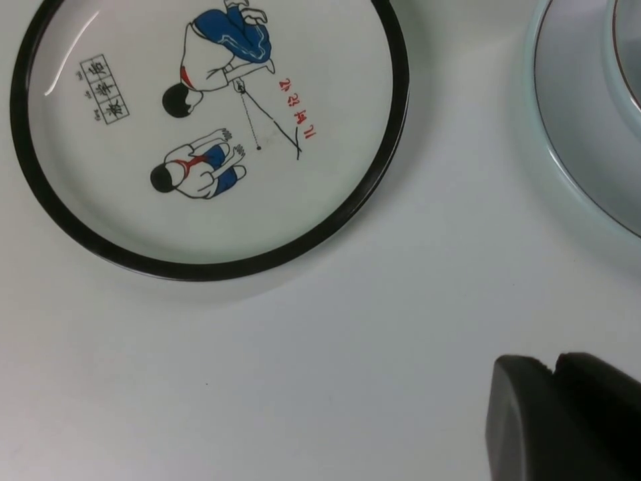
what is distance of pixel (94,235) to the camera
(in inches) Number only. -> 10.7
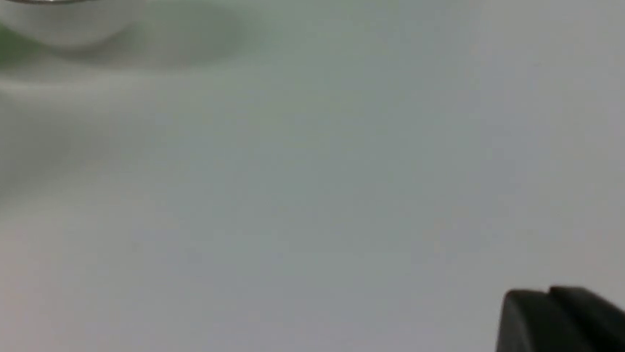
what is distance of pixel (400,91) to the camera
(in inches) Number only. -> 18.0
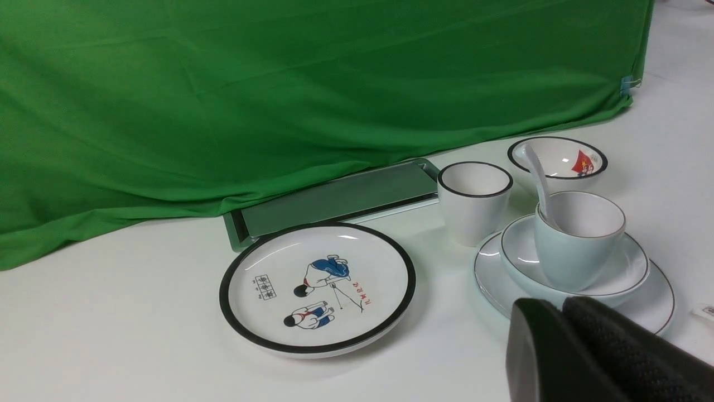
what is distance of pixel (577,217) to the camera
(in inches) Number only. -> 19.2
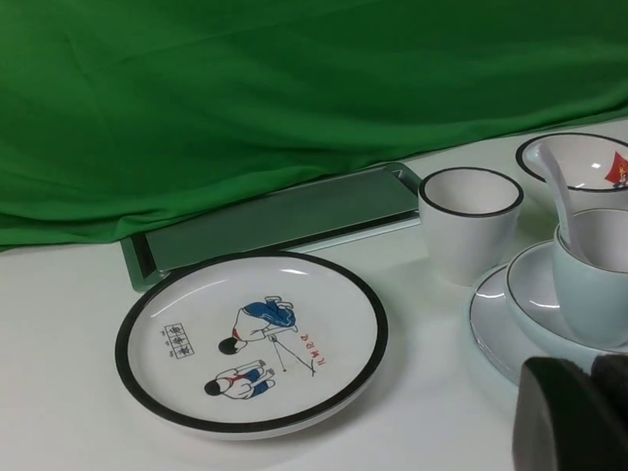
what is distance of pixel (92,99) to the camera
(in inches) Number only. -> 23.8
